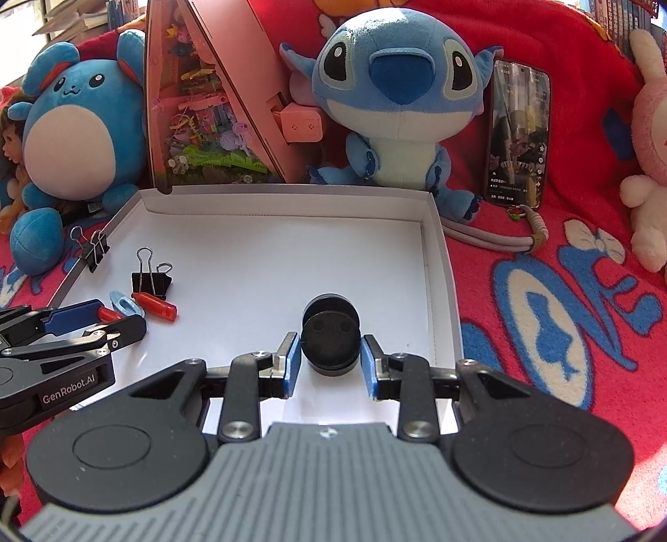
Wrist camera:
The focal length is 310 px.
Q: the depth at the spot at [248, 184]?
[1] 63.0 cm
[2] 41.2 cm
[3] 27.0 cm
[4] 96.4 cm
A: 3
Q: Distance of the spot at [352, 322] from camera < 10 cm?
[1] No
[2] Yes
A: 1
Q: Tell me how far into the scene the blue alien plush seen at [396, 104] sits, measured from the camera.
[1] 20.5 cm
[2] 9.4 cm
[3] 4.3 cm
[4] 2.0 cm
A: 1
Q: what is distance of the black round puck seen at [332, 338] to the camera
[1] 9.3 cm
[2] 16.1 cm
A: 2
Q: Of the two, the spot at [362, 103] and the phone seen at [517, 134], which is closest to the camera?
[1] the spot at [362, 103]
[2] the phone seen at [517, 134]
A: 1
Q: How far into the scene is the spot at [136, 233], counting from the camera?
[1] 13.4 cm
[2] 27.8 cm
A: 2
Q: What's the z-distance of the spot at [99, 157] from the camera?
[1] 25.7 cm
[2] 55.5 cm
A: 1
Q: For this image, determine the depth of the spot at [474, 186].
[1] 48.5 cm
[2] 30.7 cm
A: 2
